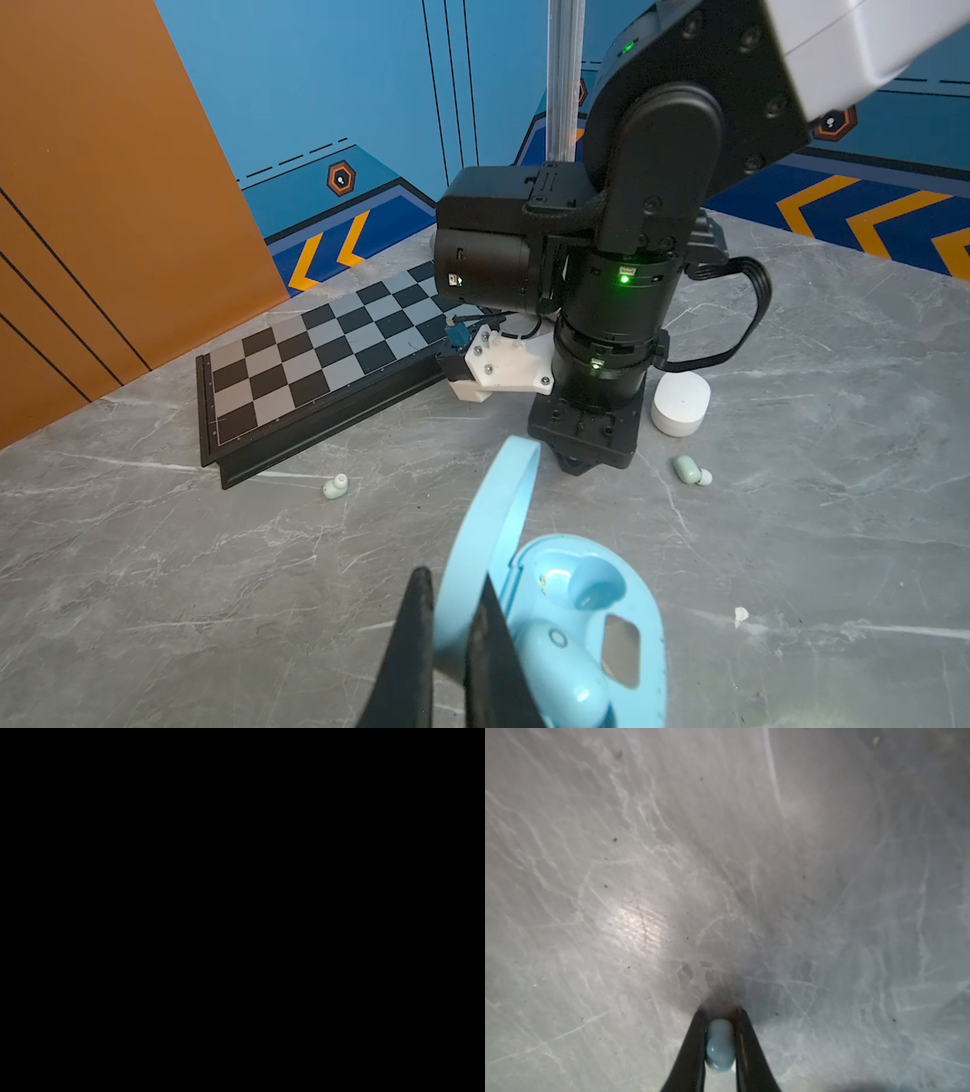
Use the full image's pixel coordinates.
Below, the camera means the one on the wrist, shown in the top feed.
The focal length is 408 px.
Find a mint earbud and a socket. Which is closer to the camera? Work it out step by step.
Mint earbud: at (692, 471), depth ≈ 31.9 cm
Socket: at (594, 583), depth ≈ 11.0 cm
Comparison: 11.0 < 31.9
Closer: socket
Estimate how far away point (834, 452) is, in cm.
32.7
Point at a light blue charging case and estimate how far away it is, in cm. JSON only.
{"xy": [587, 629], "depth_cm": 9.8}
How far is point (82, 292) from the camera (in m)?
0.468
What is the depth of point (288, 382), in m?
0.416
